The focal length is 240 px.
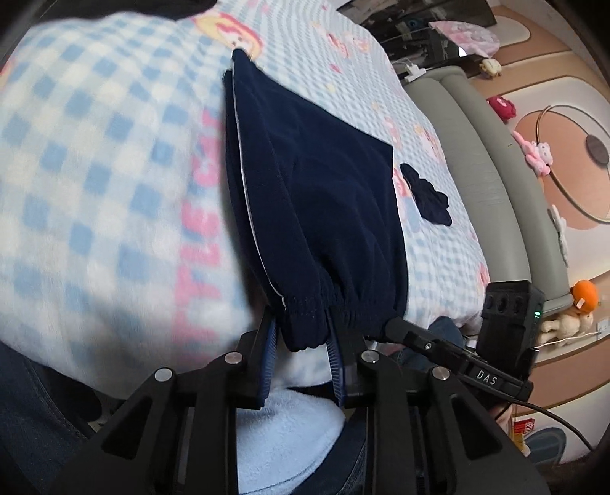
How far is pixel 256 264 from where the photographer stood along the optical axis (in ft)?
0.406

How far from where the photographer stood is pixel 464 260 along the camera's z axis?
1.571 feet

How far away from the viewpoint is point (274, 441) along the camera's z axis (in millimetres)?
186

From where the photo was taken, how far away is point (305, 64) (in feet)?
0.967

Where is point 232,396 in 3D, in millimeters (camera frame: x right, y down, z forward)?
(-22, 47, 65)

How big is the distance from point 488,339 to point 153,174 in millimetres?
300

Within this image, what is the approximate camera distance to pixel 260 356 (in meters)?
0.082

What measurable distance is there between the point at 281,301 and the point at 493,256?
970 mm

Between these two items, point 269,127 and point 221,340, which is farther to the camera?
point 269,127

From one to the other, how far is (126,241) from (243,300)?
0.070 m

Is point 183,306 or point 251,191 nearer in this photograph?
point 183,306

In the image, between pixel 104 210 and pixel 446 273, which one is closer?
pixel 104 210

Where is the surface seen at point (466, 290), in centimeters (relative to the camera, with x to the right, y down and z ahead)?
(39.1, 9.0, 44.7)

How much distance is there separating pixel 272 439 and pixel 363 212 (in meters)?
0.248

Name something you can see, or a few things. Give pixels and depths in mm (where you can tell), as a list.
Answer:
- small dark cloth [427,194]
- navy trousers [317,183]: 182 mm
- checked blanket [95,160]

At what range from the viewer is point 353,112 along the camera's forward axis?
36.5 centimetres

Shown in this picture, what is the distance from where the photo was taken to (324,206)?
6.83 inches

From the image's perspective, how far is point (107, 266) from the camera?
3.00 inches
